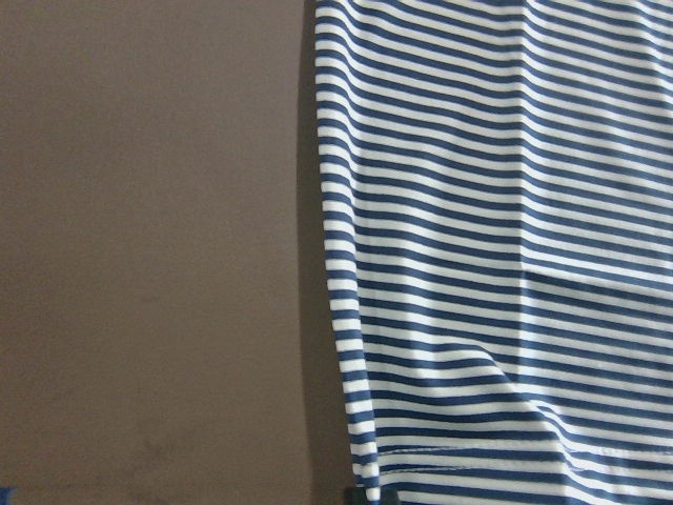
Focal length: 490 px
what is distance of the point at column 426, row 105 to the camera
8.1 in, roughly.
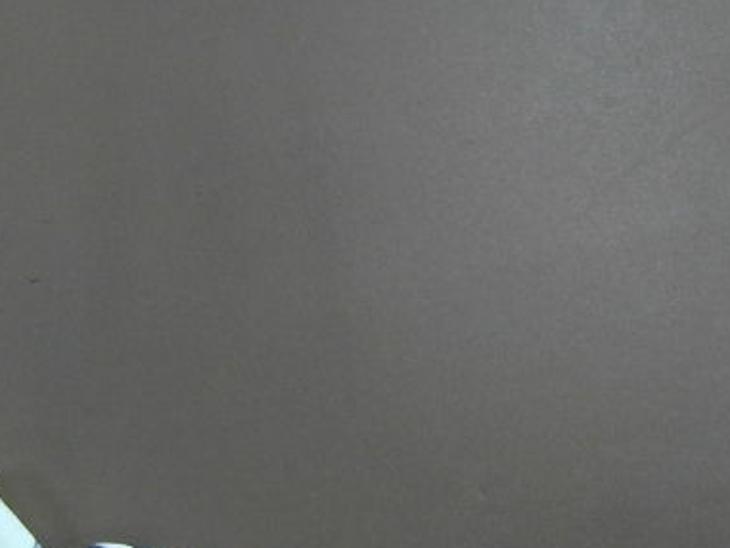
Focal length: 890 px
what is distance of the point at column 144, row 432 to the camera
11.0 in, roughly.
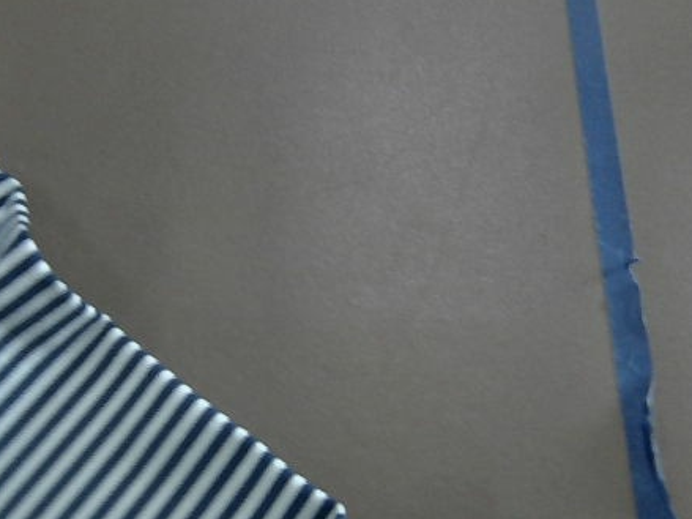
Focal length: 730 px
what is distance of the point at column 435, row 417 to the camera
7.6 in, roughly.
